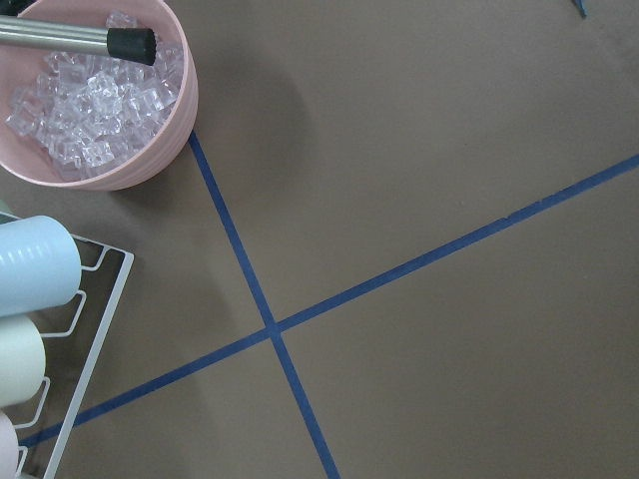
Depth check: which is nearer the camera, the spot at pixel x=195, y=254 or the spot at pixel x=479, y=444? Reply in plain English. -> The spot at pixel x=479, y=444 is closest.
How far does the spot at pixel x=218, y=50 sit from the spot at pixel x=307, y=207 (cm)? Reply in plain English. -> About 19.9 centimeters apart.
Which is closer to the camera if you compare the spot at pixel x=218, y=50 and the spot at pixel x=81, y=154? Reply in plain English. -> Closer: the spot at pixel x=81, y=154
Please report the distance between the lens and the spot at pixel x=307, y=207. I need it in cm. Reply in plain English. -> 44.0 centimeters from the camera.
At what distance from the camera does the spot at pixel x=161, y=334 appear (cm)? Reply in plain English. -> It's about 43.3 centimeters away.
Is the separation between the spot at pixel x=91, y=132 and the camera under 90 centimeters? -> yes
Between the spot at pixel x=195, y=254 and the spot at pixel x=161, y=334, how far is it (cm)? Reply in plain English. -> I get 8.0 centimeters.
